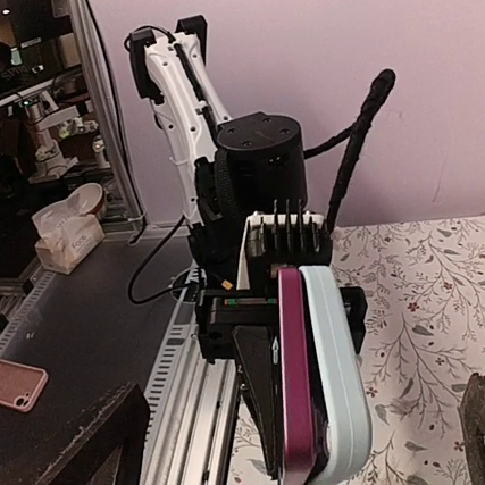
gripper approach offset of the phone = 8mm
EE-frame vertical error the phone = 4mm up
